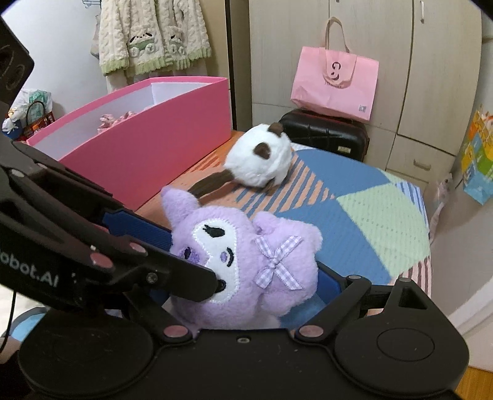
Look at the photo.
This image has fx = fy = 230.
> Viewed in portrait after an anticlockwise quarter-turn, does the black suitcase at pixel column 343, row 136 lie toward the bottom or top?
Top.
> If I poke the black suitcase at pixel column 343, row 136 on its left side, will it slide toward the centre of the photo?
No.
> If you slide a sheet of paper down over the printed photo from its top edge, which of the white plush at pixel column 250, row 170 or the gingham bow at pixel column 264, row 277 gets hidden first?
The white plush.
